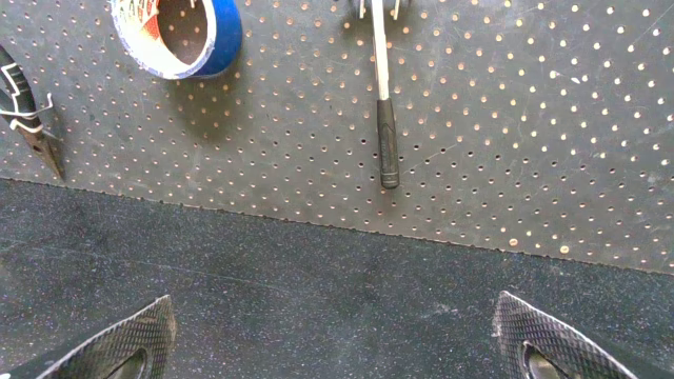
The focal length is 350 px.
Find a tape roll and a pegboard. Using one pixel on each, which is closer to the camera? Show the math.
Tape roll: pixel (179, 51), depth ≈ 33.0 cm
Pegboard: pixel (532, 80), depth ≈ 29.0 cm
Comparison: 29.0 < 33.0
Answer: pegboard
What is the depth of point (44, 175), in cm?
42.3
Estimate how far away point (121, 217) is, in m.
0.38
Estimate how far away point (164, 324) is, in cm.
9.3
